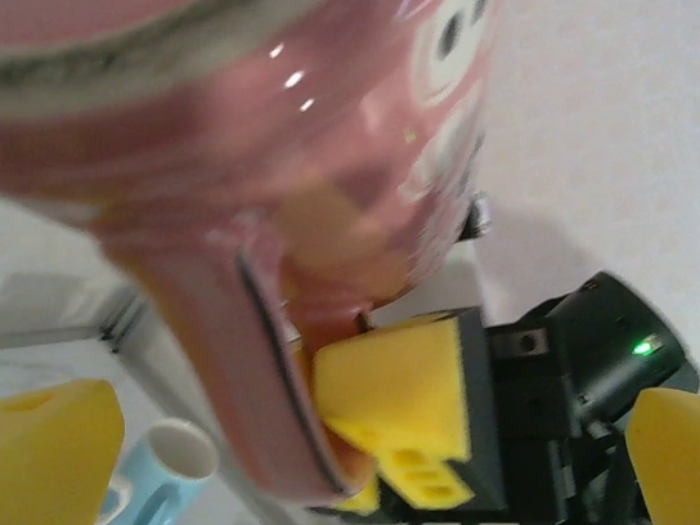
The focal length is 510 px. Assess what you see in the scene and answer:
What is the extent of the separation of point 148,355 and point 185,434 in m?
0.318

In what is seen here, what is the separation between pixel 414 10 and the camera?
0.156 feet

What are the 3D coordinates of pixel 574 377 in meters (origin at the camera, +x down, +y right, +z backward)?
(0.053, 0.103, -0.227)

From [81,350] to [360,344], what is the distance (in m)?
0.717

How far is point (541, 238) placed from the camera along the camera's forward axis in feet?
2.107

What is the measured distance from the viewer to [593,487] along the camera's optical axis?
236 millimetres

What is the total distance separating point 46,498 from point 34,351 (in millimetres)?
685

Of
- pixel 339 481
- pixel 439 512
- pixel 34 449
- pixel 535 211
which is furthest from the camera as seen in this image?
pixel 535 211

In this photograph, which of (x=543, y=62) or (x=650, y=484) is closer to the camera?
(x=650, y=484)

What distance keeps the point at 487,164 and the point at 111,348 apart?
0.628 metres

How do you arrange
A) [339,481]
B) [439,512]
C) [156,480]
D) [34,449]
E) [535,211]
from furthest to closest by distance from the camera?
1. [535,211]
2. [156,480]
3. [439,512]
4. [339,481]
5. [34,449]

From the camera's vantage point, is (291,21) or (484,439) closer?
(291,21)

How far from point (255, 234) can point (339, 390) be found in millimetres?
62

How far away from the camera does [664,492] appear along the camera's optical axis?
0.269ft

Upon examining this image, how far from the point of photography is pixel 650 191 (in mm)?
603

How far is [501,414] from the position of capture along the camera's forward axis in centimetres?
16.8

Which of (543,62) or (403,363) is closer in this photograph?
(403,363)

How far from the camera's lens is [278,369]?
0.241ft

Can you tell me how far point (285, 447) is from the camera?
8.4 cm

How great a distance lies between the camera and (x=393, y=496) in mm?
150

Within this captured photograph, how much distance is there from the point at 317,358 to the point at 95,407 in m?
0.047

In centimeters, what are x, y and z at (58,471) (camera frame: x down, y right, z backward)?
(3.3, -4.5, -8.0)

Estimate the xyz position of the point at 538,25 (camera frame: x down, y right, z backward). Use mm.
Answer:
(-317, 252, -654)
